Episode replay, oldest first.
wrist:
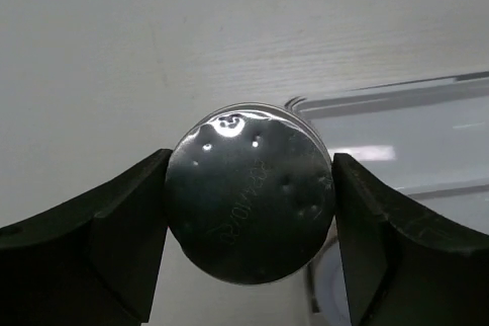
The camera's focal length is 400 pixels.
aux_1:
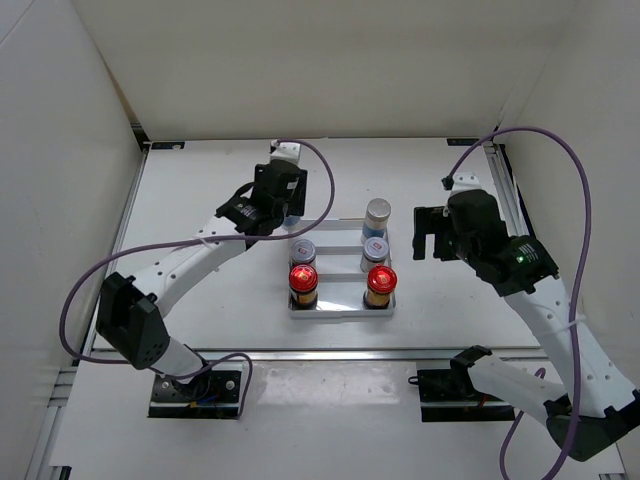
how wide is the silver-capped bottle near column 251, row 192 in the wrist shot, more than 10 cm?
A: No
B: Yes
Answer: A: No
